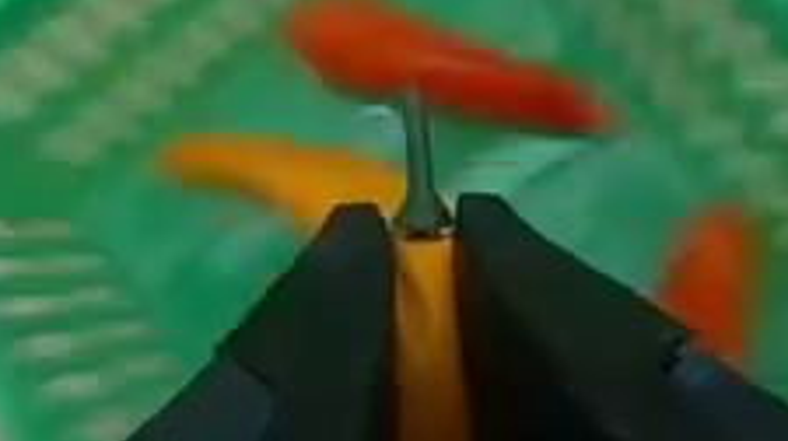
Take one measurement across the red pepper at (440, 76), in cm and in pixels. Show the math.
Real span ~ 5.3 cm
Endpoints: (288, 15), (577, 132)
Span in pixels = sqrt((577 - 288)**2 + (132 - 15)**2) = 312 px
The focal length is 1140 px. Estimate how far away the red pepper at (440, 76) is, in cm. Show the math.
Distance = focal length * real span / span in pixels = 1140 * 5.3 / 312 = 19.4 cm
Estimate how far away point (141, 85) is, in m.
0.190
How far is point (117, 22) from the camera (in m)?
0.173
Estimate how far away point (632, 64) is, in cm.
18.2
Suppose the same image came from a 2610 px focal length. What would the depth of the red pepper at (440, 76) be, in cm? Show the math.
Distance = focal length * real span / span in pixels = 2610 * 5.3 / 312 = 44.3 cm
